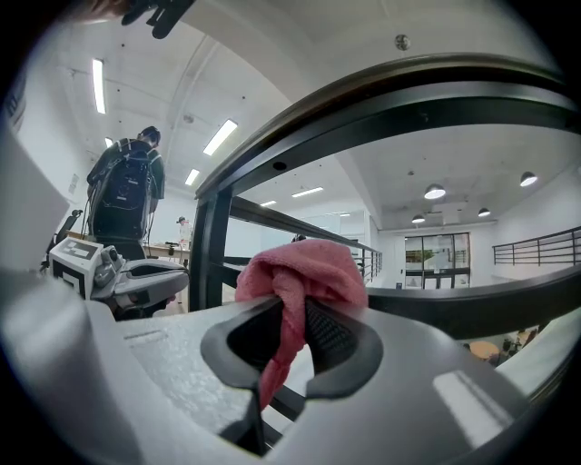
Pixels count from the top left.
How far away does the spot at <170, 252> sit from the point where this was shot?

88.2 cm

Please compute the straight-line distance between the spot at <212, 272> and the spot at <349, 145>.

32.7 cm

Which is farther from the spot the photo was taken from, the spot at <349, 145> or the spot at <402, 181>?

the spot at <402, 181>

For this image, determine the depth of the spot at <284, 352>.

9.2 cm

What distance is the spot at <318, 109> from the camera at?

12.5 cm

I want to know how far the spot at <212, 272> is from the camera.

25.4 cm

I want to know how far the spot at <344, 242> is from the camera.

139.0 cm

